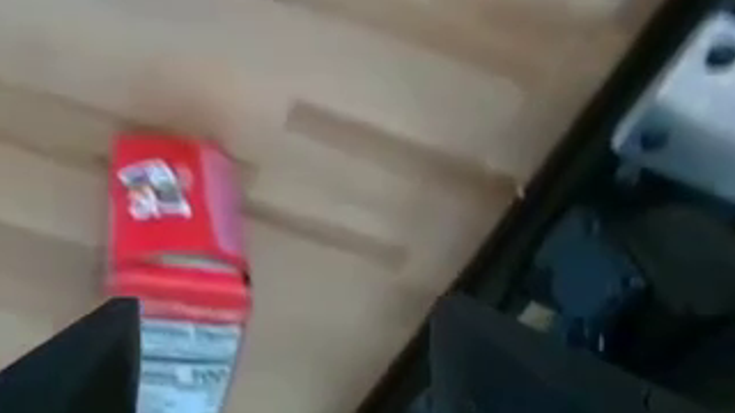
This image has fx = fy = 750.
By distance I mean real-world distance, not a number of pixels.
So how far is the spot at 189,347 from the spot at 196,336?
0.5 cm
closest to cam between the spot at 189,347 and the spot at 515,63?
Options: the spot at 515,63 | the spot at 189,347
the spot at 189,347
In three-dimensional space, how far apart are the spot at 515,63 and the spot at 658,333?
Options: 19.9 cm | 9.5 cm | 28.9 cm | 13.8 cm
9.5 cm
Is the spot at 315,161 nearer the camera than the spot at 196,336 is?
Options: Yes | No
No
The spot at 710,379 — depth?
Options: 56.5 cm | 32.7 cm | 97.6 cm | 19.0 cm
19.0 cm
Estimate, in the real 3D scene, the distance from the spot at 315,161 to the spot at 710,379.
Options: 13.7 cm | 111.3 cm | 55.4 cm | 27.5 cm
13.7 cm
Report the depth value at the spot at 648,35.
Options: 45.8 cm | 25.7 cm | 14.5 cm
25.7 cm
